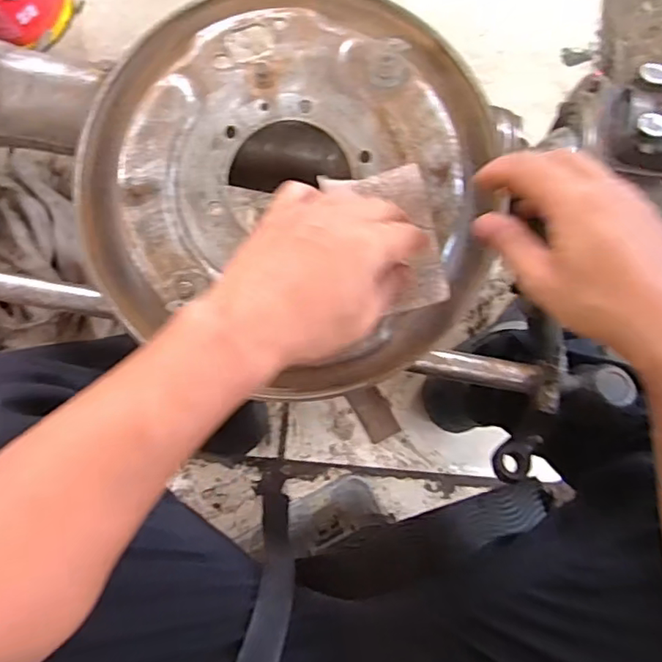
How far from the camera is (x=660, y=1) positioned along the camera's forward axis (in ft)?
2.601

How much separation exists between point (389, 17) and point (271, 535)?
0.404 metres

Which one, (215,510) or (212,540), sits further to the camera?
(215,510)

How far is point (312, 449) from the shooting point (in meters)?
0.762

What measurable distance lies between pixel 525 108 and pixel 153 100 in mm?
588

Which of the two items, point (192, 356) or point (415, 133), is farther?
point (415, 133)

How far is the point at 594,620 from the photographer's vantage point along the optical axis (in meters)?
0.357

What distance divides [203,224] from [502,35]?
612 millimetres

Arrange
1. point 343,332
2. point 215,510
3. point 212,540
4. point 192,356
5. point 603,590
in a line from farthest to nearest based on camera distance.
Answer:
point 215,510 > point 212,540 > point 603,590 > point 343,332 > point 192,356

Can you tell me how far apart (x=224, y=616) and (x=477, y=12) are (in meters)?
0.807

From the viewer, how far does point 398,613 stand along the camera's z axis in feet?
1.320

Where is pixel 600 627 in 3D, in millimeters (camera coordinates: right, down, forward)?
(164, 181, 355)

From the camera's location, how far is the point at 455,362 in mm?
431

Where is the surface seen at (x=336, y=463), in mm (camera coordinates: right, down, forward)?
(7, 177, 764)

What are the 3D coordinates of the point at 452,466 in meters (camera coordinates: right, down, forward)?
(0.163, 0.181, 0.766)

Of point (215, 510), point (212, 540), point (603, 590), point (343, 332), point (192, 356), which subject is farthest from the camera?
point (215, 510)

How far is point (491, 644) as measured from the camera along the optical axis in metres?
0.376

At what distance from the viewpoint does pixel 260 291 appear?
0.912 ft

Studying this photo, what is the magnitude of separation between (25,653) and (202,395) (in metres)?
0.132

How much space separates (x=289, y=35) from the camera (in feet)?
1.334

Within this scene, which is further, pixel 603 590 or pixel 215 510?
pixel 215 510

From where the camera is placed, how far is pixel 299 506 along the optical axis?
28.64 inches

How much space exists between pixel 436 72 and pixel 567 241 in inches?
7.69
